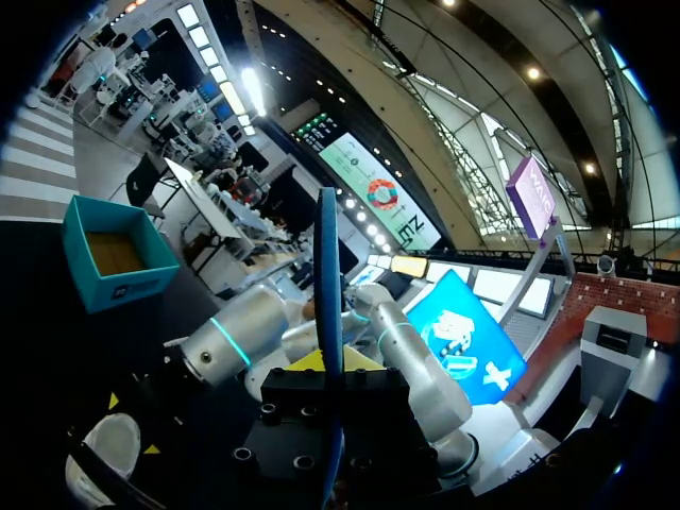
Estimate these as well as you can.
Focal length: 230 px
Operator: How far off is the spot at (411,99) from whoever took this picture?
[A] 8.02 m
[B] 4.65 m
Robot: B
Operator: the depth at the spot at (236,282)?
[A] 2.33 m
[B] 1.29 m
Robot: A
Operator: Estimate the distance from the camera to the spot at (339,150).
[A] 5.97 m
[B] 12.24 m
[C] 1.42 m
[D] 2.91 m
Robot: A
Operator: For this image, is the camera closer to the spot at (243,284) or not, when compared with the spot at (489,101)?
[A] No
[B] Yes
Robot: B
